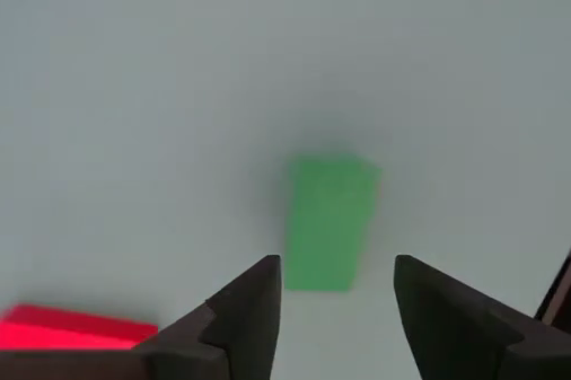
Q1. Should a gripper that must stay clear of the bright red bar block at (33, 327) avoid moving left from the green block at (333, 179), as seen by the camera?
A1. Yes.

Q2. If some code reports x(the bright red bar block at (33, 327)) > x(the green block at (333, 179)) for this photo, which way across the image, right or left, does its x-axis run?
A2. Left.

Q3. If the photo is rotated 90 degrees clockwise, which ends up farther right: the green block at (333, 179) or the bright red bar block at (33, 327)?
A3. The green block.

